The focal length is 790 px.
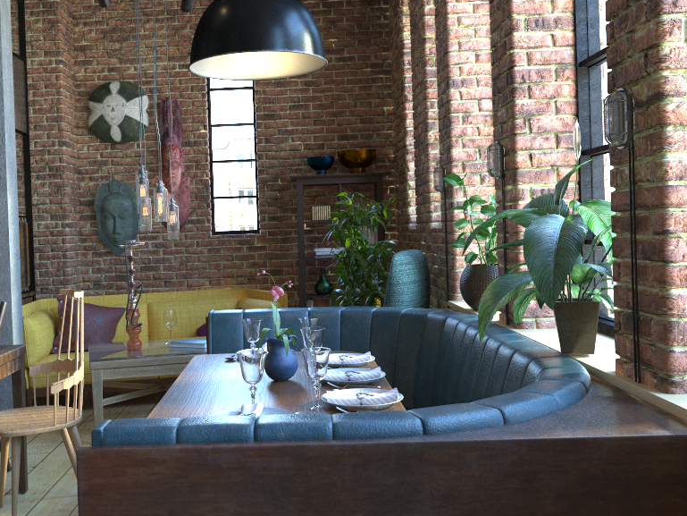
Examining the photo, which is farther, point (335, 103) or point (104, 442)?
point (335, 103)

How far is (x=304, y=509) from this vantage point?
66.3 inches

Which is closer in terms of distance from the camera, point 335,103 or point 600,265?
point 600,265

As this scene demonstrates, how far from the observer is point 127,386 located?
5160 mm

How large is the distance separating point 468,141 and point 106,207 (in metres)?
3.36

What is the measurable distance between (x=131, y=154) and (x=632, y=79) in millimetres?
5125

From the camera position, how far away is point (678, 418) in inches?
73.1

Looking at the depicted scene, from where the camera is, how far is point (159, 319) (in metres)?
6.19

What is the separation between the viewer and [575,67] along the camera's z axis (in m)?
3.15

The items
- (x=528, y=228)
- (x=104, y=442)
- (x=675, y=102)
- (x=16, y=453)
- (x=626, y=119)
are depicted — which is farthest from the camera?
(x=16, y=453)

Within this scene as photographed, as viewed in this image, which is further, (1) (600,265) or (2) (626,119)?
(1) (600,265)

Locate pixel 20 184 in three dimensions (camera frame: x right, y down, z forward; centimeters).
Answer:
(-260, -59, 611)

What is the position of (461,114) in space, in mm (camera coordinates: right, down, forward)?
(635, -785, 4362)

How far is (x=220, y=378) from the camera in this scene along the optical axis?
3107mm

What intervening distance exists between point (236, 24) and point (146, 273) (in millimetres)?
4181

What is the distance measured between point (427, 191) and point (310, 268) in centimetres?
183

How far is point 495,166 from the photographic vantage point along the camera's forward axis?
10.7 feet

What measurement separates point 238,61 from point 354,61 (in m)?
3.59

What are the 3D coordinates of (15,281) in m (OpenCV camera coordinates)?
(-2.20, 0.16, 5.10)

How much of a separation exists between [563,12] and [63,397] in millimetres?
4605

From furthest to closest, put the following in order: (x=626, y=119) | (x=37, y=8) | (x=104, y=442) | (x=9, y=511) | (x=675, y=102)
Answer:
(x=37, y=8) → (x=9, y=511) → (x=626, y=119) → (x=675, y=102) → (x=104, y=442)

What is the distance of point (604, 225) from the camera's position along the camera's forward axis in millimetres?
2799

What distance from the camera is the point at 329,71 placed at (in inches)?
261
